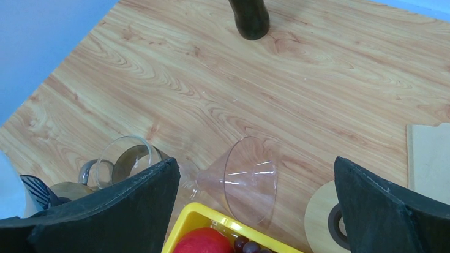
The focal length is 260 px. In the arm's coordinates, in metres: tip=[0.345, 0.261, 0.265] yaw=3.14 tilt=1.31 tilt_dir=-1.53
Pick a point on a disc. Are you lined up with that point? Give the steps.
Disc: at (327, 237)
Going straight down, the gripper lands at: (285, 217)
Error right in the image: about 0.053 m
Error up in the image: about -0.029 m
Image right, in the arm's axes = (cos(yaw), sin(yaw)) = (cos(3.14), sin(3.14)) = (-1.000, 0.002)
Image up, in the arm's axes = (-sin(yaw), cos(yaw)) = (-0.002, -1.000)
Move = error right * image right + error up * image up = 0.053 * (-1.000, 0.002) + (-0.029) * (-0.002, -1.000) = (-0.053, 0.029) m
New position = tip + move = (0.345, 0.261) + (-0.053, 0.029) = (0.292, 0.290) m
Distance to move = sqrt((-0.053)^2 + 0.029^2) = 0.060 m
Lined up (within 0.02 m)? 0.060 >= 0.02, so no
